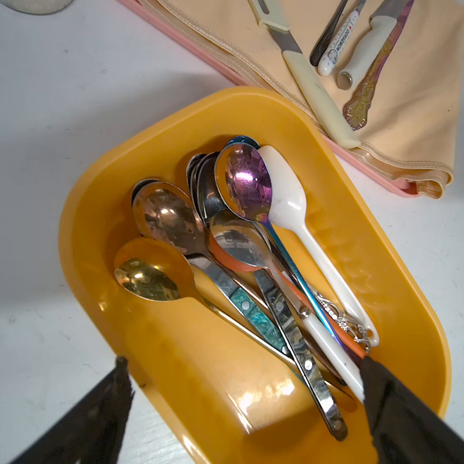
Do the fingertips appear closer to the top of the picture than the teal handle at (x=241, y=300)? No.
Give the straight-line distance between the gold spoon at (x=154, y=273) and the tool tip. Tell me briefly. Looks like 9.1 cm.
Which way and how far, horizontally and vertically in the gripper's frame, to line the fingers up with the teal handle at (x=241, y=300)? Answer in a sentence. It's 0.3 cm to the left and 4.6 cm down.
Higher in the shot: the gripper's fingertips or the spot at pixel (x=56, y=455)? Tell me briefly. In the shot, the gripper's fingertips appear higher than the spot at pixel (x=56, y=455).
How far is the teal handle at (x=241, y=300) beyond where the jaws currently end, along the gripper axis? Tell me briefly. 8.9 cm from the fingertips.
